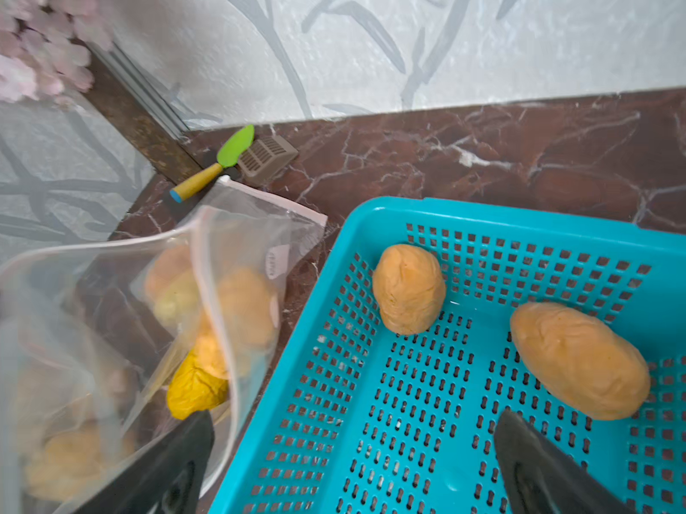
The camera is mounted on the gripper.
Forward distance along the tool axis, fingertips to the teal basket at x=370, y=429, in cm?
11.4 centimetres
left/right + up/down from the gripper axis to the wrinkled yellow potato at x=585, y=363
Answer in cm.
right by 15.6 centimetres, down by 5.7 centimetres
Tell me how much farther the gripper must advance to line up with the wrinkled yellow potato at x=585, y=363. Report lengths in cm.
8.3 centimetres
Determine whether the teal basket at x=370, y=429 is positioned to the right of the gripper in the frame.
yes
